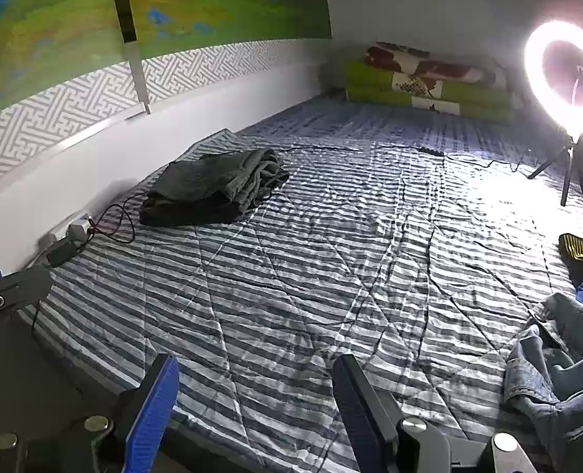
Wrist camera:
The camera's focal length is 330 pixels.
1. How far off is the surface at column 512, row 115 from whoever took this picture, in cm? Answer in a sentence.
The z-distance from the camera to the surface at column 512, row 115 is 115.7 centimeters.
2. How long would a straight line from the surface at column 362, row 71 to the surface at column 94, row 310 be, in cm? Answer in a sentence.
Measured in 3D, the distance from the surface at column 362, row 71 to the surface at column 94, row 310 is 152.5 centimeters.
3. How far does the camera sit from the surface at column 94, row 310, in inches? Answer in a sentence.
The range from the camera to the surface at column 94, row 310 is 18.1 inches.
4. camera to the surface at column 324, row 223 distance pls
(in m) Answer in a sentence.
The estimated depth of the surface at column 324, row 223 from the camera is 0.592 meters.
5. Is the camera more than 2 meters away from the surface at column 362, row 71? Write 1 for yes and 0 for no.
0
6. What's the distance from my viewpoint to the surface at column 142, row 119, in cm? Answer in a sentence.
Relative to the camera, the surface at column 142, row 119 sits at a depth of 84.0 centimeters.
